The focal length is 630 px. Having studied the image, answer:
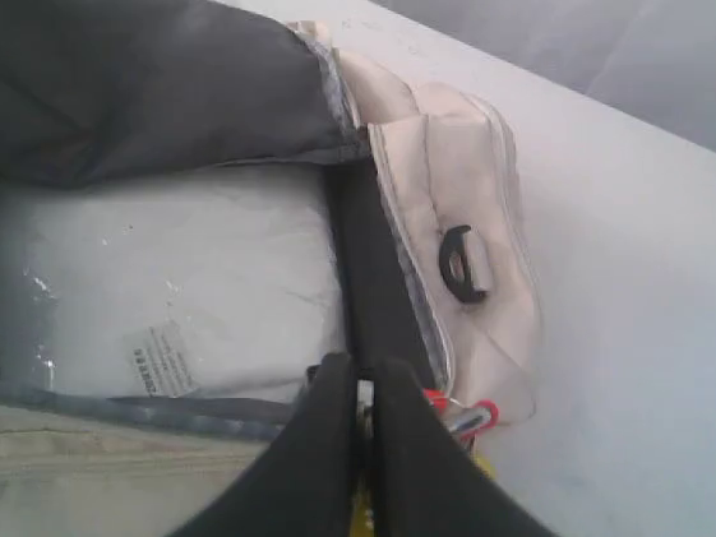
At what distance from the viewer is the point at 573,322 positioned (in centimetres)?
51.3

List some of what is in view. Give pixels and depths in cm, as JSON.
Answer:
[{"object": "bag", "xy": [165, 279], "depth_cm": 40.2}, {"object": "key tags", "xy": [463, 413], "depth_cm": 32.8}]

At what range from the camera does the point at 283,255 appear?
423 mm

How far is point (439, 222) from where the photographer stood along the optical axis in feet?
1.264

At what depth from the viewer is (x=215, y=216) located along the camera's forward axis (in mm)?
426

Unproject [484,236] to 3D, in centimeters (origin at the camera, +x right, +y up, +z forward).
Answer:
(7.9, 2.0, 39.0)

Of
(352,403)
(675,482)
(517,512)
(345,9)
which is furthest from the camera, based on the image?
(345,9)

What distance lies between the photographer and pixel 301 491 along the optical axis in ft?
0.243

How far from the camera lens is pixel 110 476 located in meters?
0.319

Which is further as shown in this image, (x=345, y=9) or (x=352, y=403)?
(x=345, y=9)

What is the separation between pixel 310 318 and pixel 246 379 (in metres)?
0.057

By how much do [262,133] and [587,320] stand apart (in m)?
0.302

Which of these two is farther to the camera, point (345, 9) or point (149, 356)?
point (345, 9)

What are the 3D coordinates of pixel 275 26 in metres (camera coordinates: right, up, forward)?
(-0.056, 0.164, 0.421)

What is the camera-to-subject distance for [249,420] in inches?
11.96

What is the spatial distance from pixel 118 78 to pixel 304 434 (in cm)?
37.1

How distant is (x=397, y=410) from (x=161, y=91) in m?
0.355

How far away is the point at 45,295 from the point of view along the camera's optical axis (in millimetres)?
380
